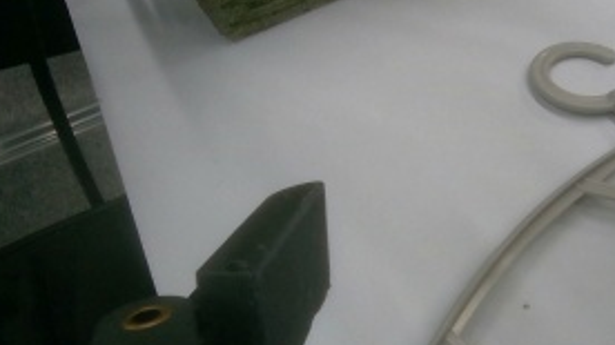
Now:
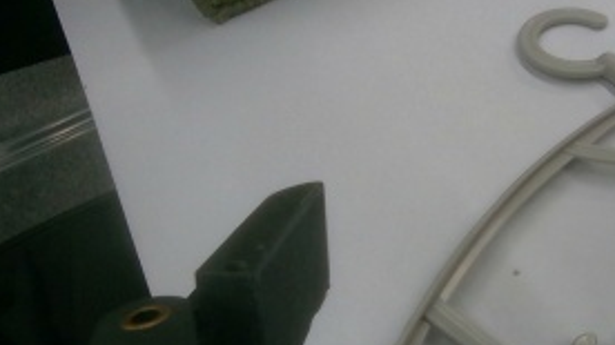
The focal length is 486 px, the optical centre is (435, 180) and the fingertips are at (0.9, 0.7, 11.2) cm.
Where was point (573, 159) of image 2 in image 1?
[584, 195]
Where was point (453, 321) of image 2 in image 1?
out of view
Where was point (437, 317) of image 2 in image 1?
out of view
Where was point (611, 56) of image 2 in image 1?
out of view
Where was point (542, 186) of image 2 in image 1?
[554, 221]
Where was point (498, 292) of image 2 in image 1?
[508, 326]
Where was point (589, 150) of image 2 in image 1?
[599, 186]
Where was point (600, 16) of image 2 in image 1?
[610, 52]
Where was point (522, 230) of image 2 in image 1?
[533, 264]
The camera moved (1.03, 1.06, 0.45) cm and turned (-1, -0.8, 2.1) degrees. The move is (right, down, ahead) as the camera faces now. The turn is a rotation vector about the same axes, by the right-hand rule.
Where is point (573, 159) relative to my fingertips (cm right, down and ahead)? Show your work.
In image 1: (584, 195)
Lens distortion: small
With the camera's turn undone = (584, 195) rotated by (1, 0.8, -2.1) degrees = (592, 181)
Disparity in y = 181 - 159 = 22 px
Pixels from centre = 181 - 180 = 1 px
Depth = (focal length * move down - pixels from centre * move ahead) / disparity = (486 * 1.06 - 1 * 0.45) / 22 = (515.16 - 0.45) / 22 = 514.71 / 22 = 23.4 cm
Right of the camera = (x - centre x) * depth / focal length = (573 - 435) * 23.4 / 486 = 6.6 cm
Down from the camera = (y - centre y) * depth / focal length = (159 - 180) * 23.4 / 486 = -1.0 cm
From the fingertips = (right, down, depth) - fingertips = (6.6, -1.0, 23.4) - (0.9, 0.7, 11.2) = (5.7, -1.7, 12.2) cm
Would closing now pinch that exact spot? no
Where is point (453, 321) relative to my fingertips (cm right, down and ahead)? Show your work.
In image 1: out of view, so can't triangulate
Depth: about 18.7 cm
Right of the camera = (x - centre x) * depth / focal length = (453 - 435) * 18.7 / 486 = 0.7 cm
Down from the camera = (y - centre y) * depth / focal length = (321 - 180) * 18.7 / 486 = 5.4 cm
From the fingertips = (right, down, depth) - fingertips = (0.7, 5.4, 18.7) - (0.9, 0.7, 11.2) = (-0.2, 4.7, 7.5) cm
Would closing now pinch that exact spot? no
